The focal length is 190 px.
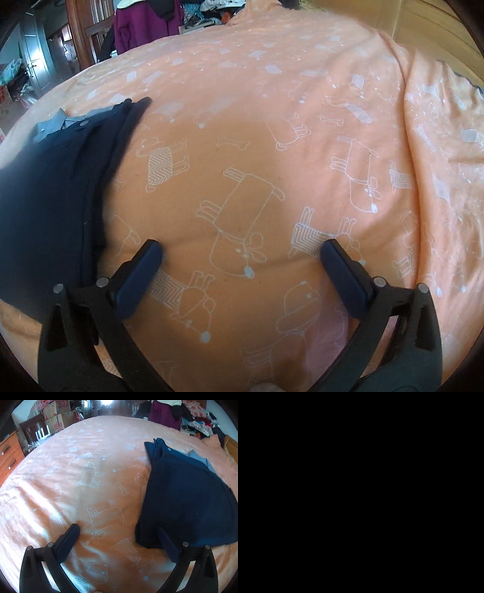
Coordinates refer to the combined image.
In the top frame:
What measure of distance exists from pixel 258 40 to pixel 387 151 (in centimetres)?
45.0

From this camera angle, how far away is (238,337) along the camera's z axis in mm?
81

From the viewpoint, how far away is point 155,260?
0.09 metres

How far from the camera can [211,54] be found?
334 millimetres

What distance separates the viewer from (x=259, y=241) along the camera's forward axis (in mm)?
108

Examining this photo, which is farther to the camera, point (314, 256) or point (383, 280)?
point (314, 256)

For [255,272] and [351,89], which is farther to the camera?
[351,89]

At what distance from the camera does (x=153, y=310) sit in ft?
0.29

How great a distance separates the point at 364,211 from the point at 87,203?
21.8 cm

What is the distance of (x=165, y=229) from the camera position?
0.11 meters

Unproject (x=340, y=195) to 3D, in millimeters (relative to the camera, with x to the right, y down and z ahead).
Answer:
(74, 2, 124)

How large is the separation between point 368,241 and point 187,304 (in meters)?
0.13

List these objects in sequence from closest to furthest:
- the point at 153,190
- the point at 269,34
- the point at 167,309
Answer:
the point at 167,309
the point at 153,190
the point at 269,34

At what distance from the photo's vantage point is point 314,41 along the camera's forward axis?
33.7cm

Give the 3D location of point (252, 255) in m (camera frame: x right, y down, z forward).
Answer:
(0.007, 0.037, 0.104)

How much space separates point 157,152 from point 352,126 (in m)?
0.20

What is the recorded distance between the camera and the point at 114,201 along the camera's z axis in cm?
12.4
